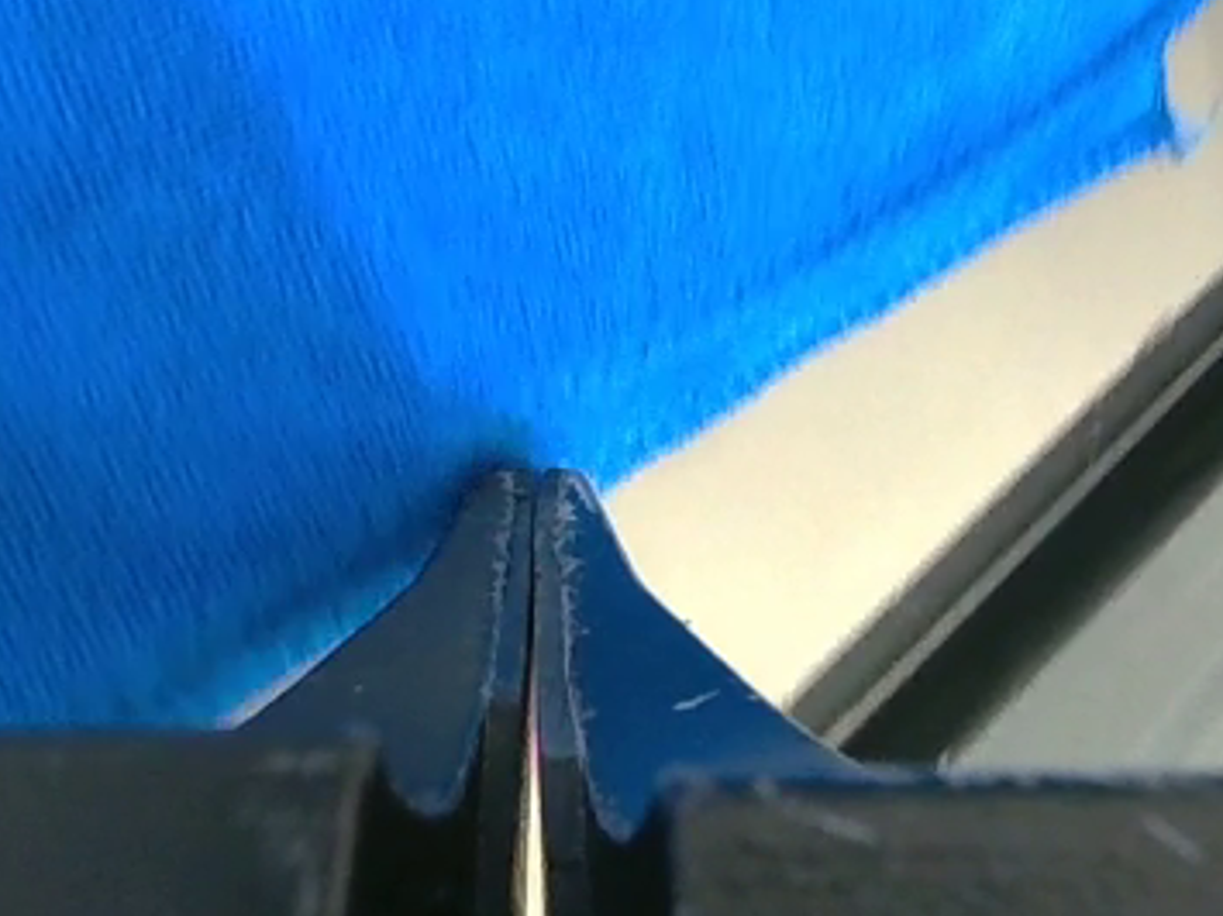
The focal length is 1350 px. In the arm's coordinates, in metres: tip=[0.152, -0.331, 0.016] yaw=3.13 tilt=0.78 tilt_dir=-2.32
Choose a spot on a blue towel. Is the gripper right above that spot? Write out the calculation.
Blue towel: pixel (266, 22)
Where the gripper would land: (526, 501)
Error right in the image ≈ -0.028 m
Error up in the image ≈ 0.055 m
Image right, in the arm's axes = (cos(yaw), sin(yaw)) = (cos(3.13), sin(3.13)) = (-1.000, 0.012)
Image up, in the arm's axes = (-sin(yaw), cos(yaw)) = (-0.012, -1.000)
Move = error right * image right + error up * image up = -0.028 * (-1.000, 0.012) + 0.055 * (-0.012, -1.000) = (0.027, -0.055) m
New position = tip + move = (0.152, -0.331) + (0.027, -0.055) = (0.179, -0.386) m
Length of the move = sqrt(0.027^2 + (-0.055)^2) = 0.061 m
Lined up (within 0.02 m)? 0.061 >= 0.02, so no
